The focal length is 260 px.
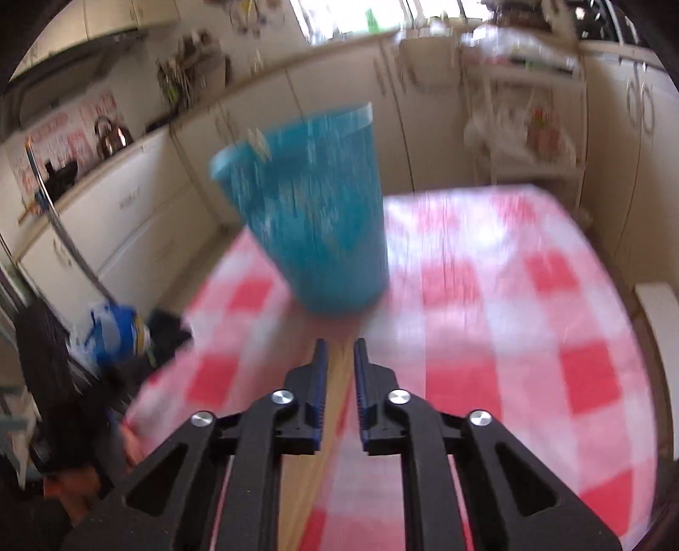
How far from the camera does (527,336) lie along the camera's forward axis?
0.537ft

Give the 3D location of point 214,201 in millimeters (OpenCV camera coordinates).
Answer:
(-730, -480, 1318)

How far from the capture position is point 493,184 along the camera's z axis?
62.7 cm

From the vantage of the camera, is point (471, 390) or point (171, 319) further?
point (171, 319)

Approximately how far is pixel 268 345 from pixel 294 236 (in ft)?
0.384

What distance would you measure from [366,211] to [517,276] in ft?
0.510

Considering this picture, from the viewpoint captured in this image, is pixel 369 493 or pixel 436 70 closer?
pixel 369 493

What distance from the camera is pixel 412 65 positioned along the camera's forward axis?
1.798 feet

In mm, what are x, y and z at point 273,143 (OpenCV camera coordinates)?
(-66, -135, 217)

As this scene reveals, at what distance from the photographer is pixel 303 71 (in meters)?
0.726

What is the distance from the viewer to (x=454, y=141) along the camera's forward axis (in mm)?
774

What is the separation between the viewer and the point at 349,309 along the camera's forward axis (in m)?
0.237

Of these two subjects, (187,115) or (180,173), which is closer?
(187,115)

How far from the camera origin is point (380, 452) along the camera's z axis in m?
0.067

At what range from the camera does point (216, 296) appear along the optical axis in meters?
0.317

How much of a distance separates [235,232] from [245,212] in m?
1.451

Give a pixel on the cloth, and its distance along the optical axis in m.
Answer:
(531, 339), 0.160 m

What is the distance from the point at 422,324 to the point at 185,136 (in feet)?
4.757
